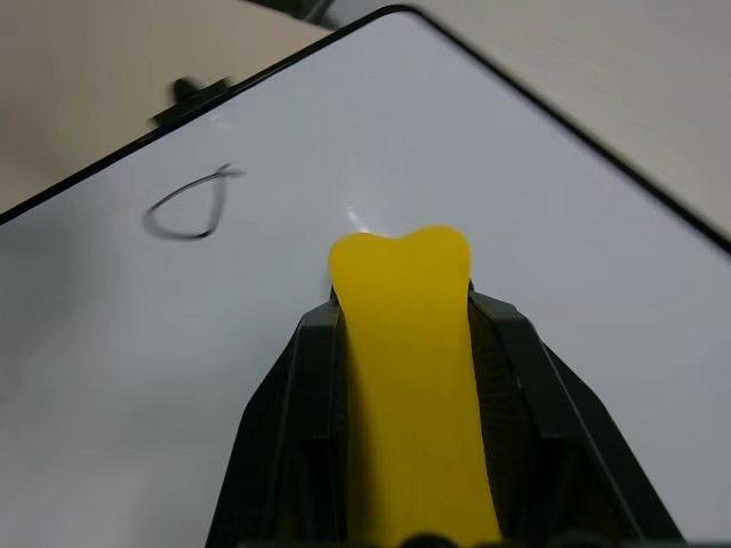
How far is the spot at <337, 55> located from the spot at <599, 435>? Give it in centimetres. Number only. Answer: 14.2
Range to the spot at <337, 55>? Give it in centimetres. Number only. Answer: 15.6
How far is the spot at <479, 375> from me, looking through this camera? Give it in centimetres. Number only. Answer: 8.4
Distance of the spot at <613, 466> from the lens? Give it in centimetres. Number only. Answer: 5.9
